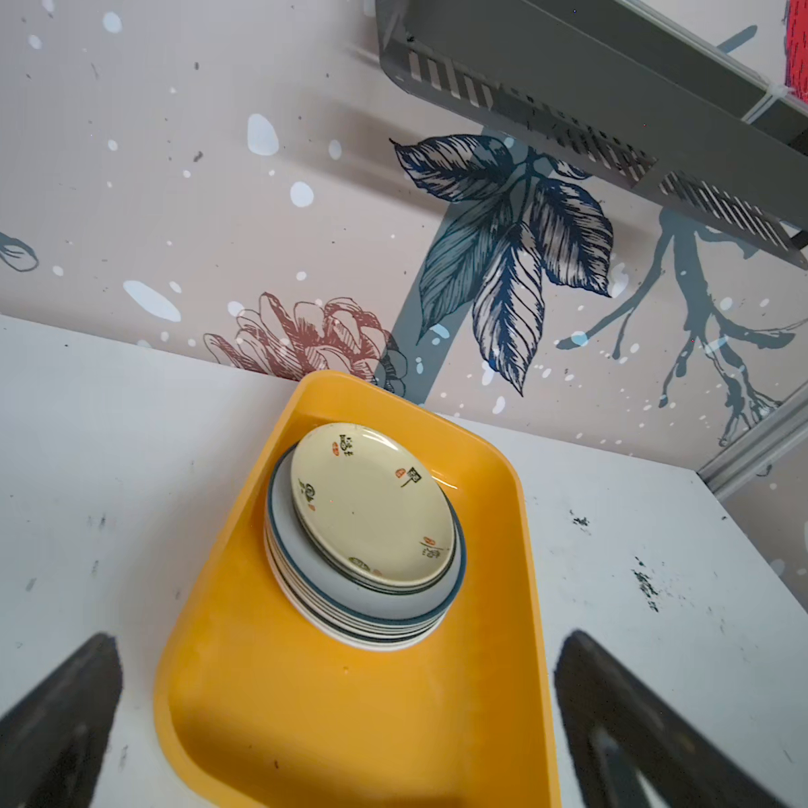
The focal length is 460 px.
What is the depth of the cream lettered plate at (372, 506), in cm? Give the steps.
True size ≈ 15.2 cm
Edges: (298, 444), (445, 569)
Size in pixels = sqrt((445 - 298)^2 + (569 - 444)^2) = 193 px
Depth = focal length * true size / size in pixels = 460 * 15.2 / 193 = 36.2 cm
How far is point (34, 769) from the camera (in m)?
0.07
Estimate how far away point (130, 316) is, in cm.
51.1
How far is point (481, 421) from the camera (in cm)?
67.3
